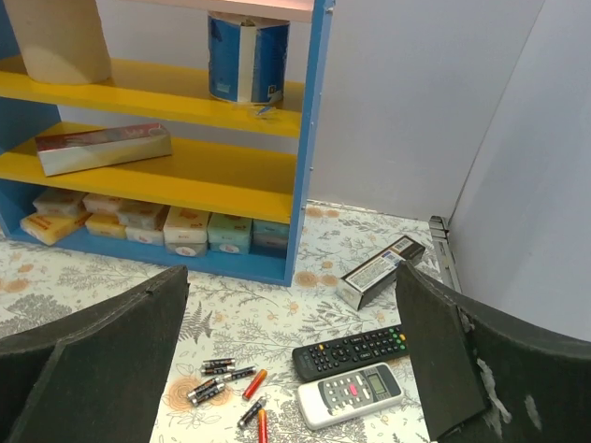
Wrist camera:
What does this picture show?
Two dark gripper fingers reach toward a patterned surface with two remote controls, some batteries and a long box, beside a blue and yellow shelf unit holding packages and containers.
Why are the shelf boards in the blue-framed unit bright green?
The shelf boards are yellow, not bright green.
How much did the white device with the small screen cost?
Can't tell from the photo.
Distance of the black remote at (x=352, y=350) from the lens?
Around 0.501 m.
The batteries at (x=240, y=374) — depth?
Around 0.473 m.
